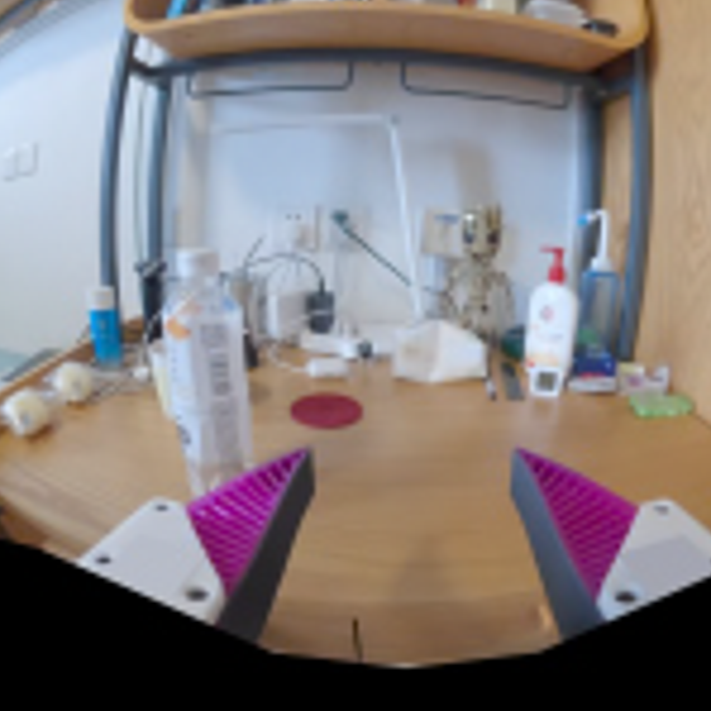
At which pixel can you see a light wooden desk, and how far away, in m? (398, 474), 0.38 m
please estimate depth for point (608, 317)
Give it in m. A rough figure will do. 0.64 m
